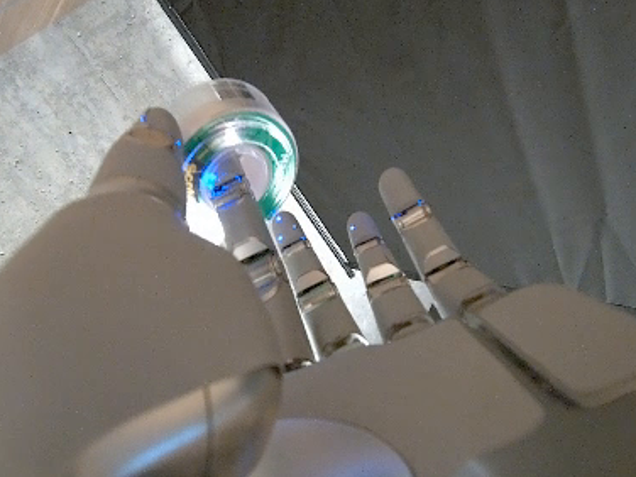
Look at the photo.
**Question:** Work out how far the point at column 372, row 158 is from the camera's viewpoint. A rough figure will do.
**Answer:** roughly 79 cm

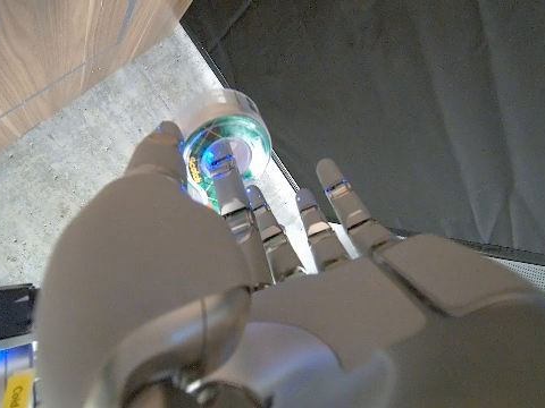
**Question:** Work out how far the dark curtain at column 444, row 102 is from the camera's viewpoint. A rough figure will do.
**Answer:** roughly 52 cm

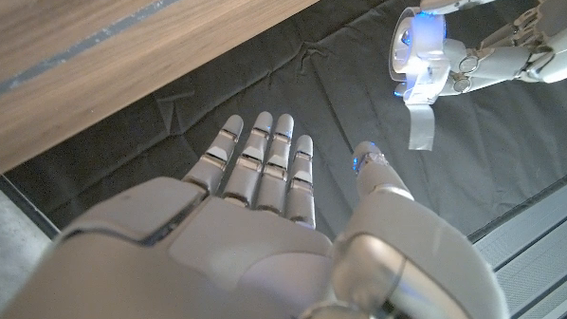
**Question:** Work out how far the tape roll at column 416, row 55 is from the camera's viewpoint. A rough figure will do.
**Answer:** roughly 17 cm

